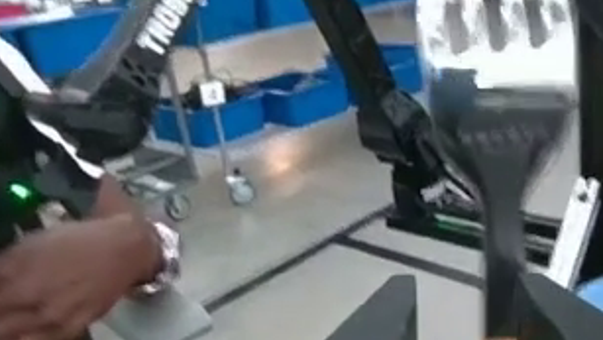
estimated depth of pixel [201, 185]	3.49 metres
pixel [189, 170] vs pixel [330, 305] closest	pixel [330, 305]
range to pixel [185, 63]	3.09 metres
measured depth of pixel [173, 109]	3.10 metres
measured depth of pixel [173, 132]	3.18 metres
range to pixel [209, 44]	2.95 metres
